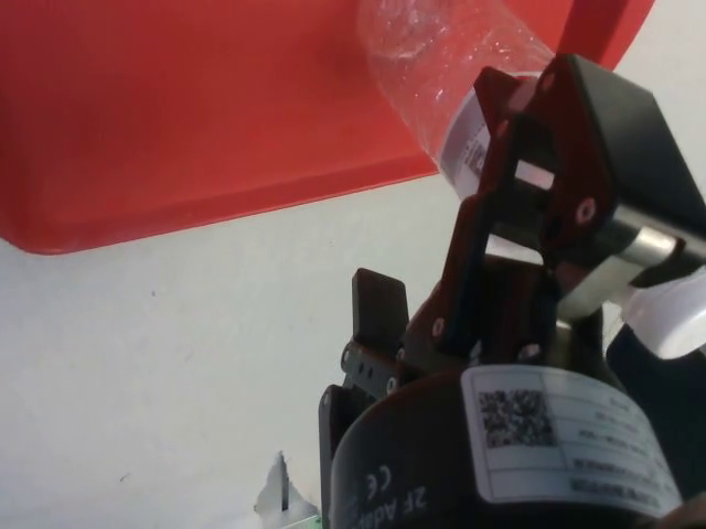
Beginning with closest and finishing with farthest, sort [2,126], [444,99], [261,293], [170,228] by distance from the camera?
1. [444,99]
2. [2,126]
3. [170,228]
4. [261,293]

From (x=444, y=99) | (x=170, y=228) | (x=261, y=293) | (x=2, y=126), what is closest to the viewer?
(x=444, y=99)

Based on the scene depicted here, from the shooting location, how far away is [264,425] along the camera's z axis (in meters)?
0.64

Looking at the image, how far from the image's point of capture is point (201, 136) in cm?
36.7

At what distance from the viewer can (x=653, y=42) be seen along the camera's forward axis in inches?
18.08

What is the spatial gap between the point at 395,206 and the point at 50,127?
0.23 meters

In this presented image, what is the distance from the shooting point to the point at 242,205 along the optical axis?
1.322 ft

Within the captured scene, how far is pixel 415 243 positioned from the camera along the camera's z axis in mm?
521

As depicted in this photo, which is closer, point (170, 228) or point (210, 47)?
point (210, 47)

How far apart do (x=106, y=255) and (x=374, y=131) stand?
0.18 m

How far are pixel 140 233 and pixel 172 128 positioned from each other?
6.6cm

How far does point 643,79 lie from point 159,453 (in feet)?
1.64

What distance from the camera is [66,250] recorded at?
0.37 m

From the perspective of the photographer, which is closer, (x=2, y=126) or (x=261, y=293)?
(x=2, y=126)

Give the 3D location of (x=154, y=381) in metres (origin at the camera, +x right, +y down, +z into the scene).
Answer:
(-0.154, 0.081, 0.520)

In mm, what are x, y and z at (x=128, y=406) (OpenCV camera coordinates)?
(-178, 102, 529)

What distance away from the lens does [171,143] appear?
36.3cm

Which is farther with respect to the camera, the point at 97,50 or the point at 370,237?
the point at 370,237

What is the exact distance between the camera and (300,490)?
73.4 cm

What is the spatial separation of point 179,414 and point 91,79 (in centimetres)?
32.7

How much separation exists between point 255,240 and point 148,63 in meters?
0.15

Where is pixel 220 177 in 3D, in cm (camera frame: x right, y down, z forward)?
(-7.9, -5.8, 39.3)

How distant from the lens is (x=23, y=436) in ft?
1.66
